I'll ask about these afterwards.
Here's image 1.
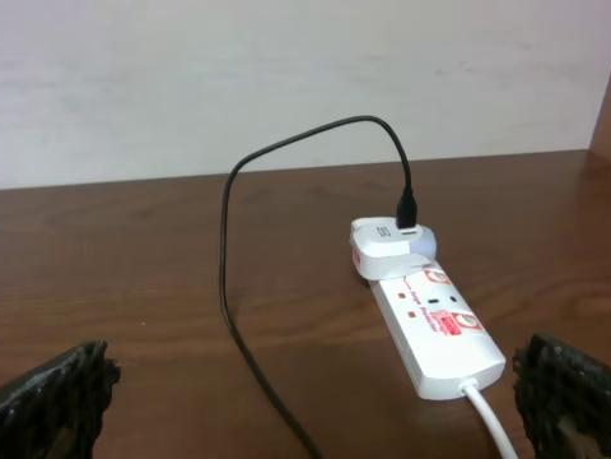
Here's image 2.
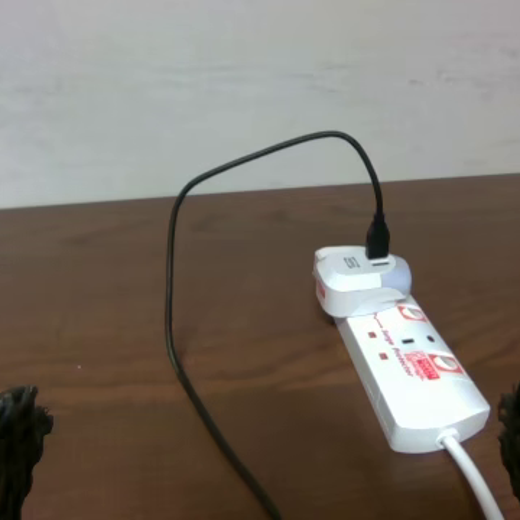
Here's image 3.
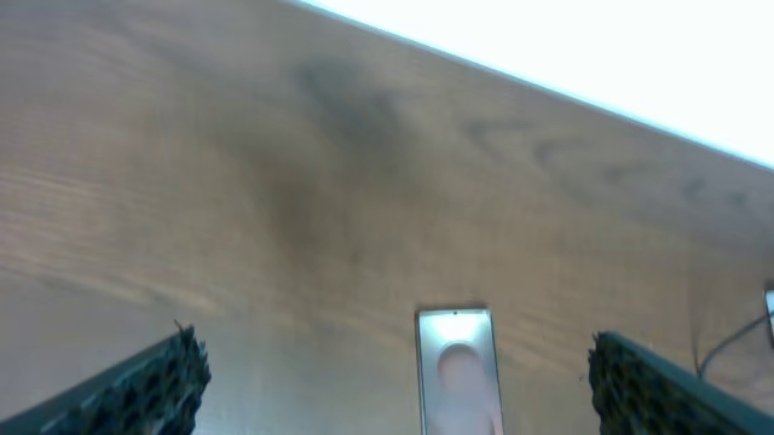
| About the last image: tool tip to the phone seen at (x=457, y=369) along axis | 19.0 cm |
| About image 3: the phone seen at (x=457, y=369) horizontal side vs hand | right |
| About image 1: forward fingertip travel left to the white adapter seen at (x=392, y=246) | 23.5 cm |
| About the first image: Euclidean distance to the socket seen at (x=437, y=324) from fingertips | 22.9 cm |
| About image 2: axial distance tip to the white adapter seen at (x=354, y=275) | 23.7 cm |
